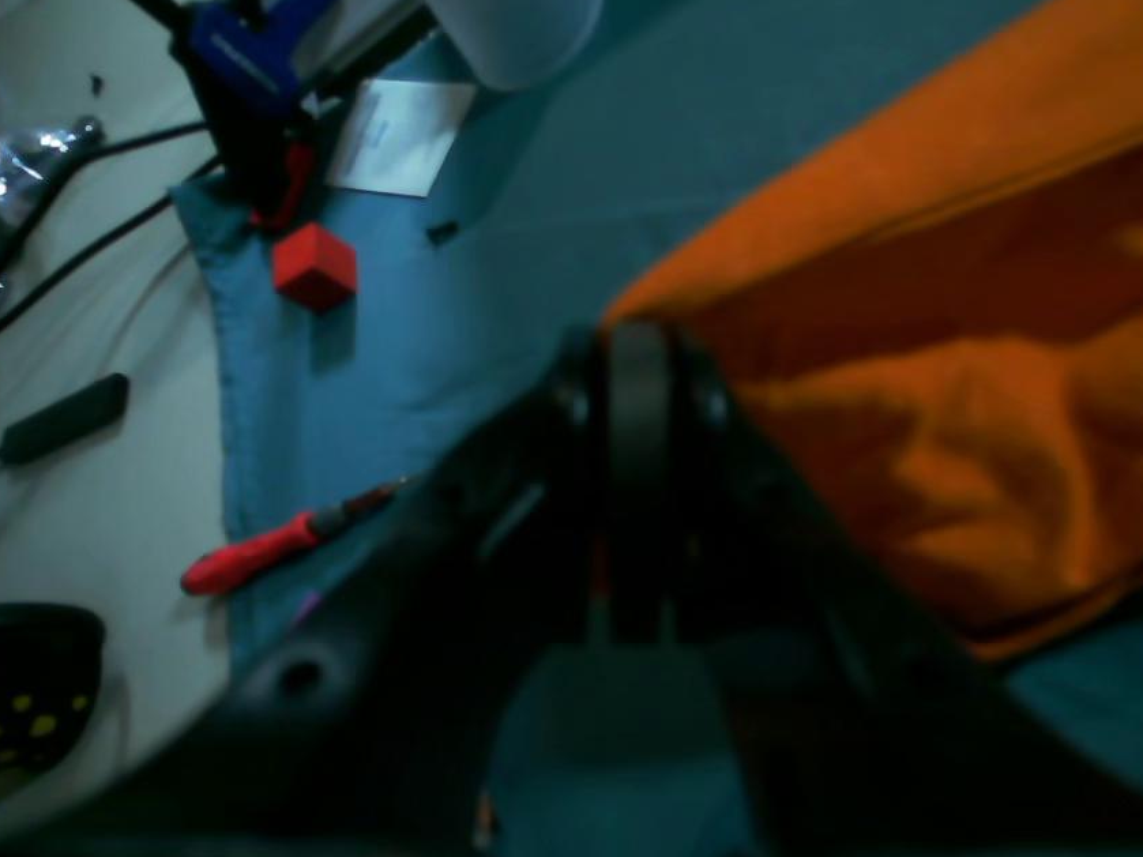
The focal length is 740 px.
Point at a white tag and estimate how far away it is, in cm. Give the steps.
Pixel: (408, 113)
Edges: (374, 191), (422, 82)
Span in the image = √((422 - 374)² + (191 - 82)²) = 119 px
Actual span ≈ 6.9 cm
Distance = focal length · actual span / span in the image = 740 · 6.9 / 119 = 42.9 cm
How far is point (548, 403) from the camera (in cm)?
10.1
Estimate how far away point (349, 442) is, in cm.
35.9
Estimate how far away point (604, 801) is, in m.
0.247
